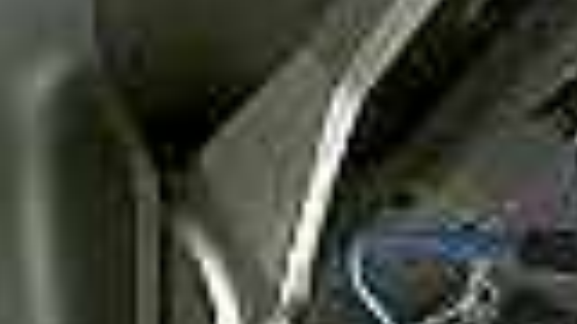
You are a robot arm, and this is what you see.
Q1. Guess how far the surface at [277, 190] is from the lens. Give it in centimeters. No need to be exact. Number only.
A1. 26

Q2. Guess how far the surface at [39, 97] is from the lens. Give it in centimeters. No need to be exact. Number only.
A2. 29

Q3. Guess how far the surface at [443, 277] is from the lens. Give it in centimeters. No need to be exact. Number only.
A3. 34

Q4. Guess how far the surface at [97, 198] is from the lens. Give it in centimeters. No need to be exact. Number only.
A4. 29

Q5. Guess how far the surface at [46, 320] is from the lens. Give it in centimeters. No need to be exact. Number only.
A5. 31

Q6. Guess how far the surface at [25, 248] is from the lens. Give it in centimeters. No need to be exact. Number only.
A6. 30

